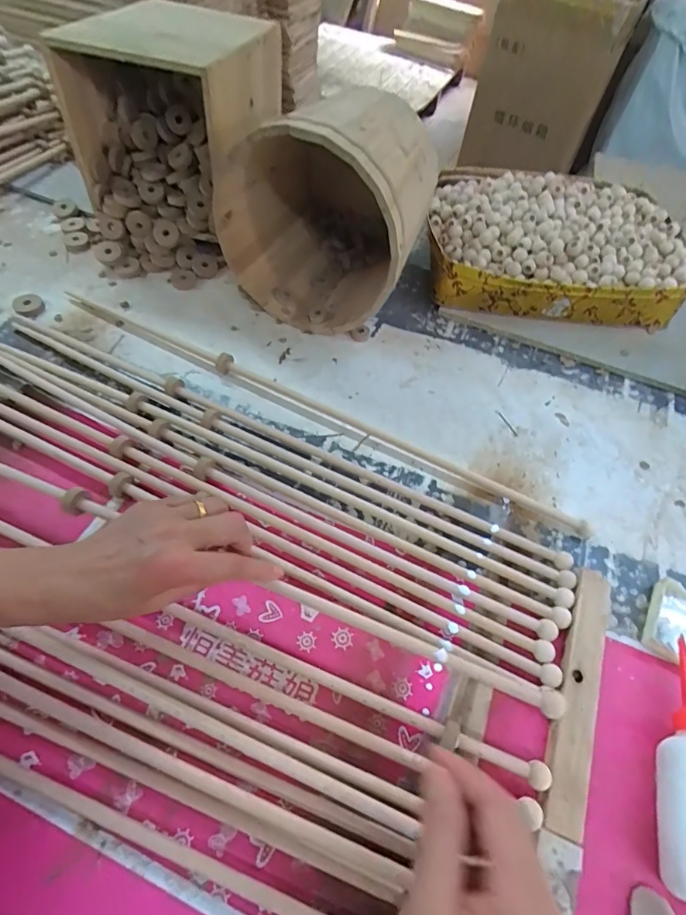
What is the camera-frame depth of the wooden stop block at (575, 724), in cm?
38.5
